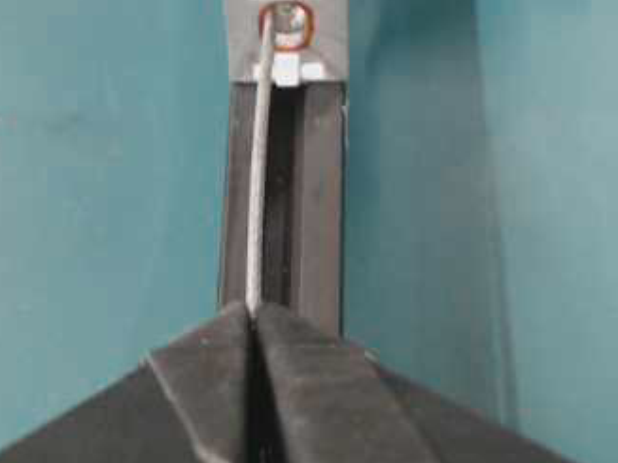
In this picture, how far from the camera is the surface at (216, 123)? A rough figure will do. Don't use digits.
twenty-six centimetres
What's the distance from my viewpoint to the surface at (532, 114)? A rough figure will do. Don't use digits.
twenty-six centimetres
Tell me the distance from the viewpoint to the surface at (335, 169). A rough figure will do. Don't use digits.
twenty-one centimetres
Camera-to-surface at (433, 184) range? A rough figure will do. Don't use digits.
twenty-five centimetres
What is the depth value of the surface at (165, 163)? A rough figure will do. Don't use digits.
twenty-five centimetres
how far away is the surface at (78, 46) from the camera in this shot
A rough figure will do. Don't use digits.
twenty-seven centimetres
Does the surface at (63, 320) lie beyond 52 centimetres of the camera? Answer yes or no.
no
